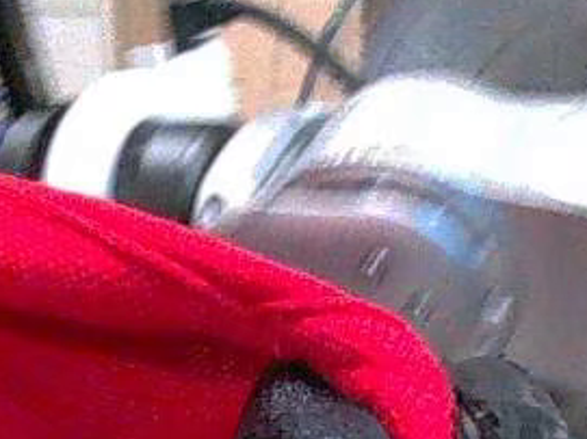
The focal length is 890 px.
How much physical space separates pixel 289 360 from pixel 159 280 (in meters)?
0.02

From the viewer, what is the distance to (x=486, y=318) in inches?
6.26

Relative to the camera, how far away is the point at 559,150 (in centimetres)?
16.5

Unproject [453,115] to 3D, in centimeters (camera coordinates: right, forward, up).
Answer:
(3.2, 17.5, 2.0)

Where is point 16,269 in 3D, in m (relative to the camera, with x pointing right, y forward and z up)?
(-0.029, 0.095, -0.005)

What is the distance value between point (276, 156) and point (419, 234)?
52 mm

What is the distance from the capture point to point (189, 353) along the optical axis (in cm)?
9.6

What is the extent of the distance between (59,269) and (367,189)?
8.1 cm

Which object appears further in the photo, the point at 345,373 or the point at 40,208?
the point at 40,208

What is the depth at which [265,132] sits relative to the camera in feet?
0.69

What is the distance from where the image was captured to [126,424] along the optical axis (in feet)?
0.34

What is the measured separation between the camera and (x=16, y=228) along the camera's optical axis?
95 millimetres

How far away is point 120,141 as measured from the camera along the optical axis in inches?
9.12

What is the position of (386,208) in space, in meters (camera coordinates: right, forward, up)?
(0.017, 0.160, 0.002)

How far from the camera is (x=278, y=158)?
0.20 m

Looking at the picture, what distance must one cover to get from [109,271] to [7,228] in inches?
0.51

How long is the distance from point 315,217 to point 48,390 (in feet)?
0.24

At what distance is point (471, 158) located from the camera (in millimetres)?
166

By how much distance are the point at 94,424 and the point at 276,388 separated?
0.121ft
